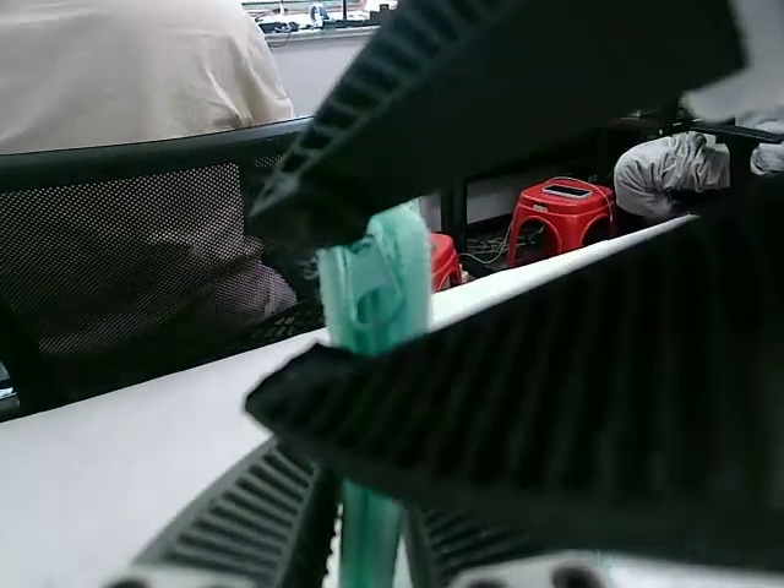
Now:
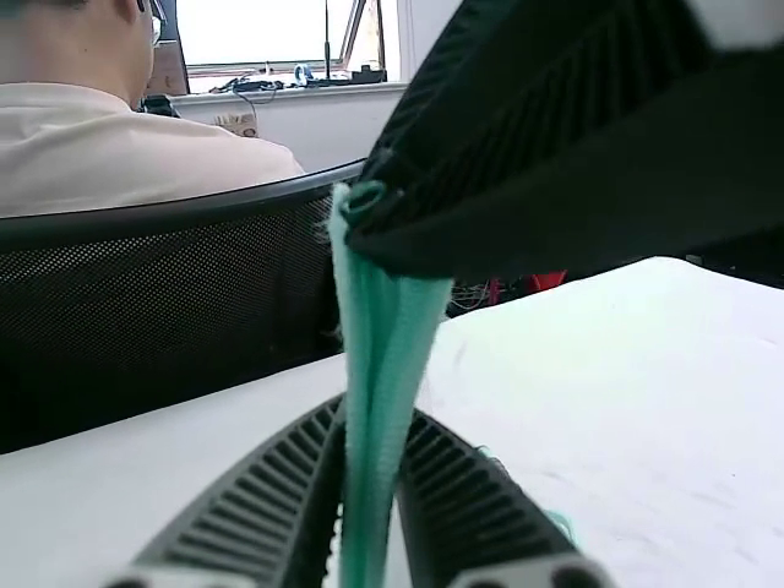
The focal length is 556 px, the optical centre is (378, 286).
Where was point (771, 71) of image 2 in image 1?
on the gripper
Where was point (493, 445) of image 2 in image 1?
hidden
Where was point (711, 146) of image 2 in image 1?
on the gripper
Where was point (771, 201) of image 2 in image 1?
on the gripper
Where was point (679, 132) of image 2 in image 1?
on the gripper
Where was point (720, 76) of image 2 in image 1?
on the gripper
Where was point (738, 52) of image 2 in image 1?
on the gripper
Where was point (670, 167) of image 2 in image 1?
on the gripper
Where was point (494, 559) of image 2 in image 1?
on the gripper
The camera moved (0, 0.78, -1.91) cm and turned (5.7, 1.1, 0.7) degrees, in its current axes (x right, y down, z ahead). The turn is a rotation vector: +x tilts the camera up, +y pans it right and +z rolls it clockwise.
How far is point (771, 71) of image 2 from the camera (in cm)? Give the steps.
In image 1: it moves with the camera, so can't triangulate
Depth ≈ 4.7 cm
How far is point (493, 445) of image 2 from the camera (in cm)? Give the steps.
In image 1: hidden, so can't triangulate
Depth ≈ 32.6 cm
